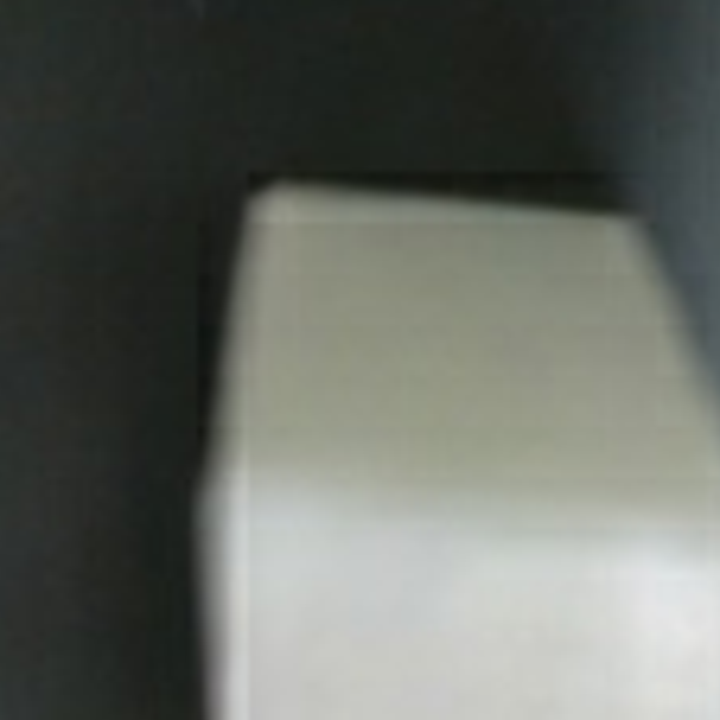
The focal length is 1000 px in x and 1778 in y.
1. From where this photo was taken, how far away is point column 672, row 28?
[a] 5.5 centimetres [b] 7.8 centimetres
b
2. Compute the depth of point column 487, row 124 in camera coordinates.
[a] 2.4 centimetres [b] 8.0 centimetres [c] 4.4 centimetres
b
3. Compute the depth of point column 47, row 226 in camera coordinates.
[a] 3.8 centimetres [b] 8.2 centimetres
b
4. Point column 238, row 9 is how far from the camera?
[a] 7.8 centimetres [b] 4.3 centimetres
a
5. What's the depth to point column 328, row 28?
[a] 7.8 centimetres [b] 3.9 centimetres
a
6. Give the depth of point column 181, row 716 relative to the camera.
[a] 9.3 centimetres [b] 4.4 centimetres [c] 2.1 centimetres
a
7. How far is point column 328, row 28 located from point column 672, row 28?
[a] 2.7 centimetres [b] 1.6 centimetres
a
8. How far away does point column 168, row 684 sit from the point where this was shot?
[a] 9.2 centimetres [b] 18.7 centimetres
a
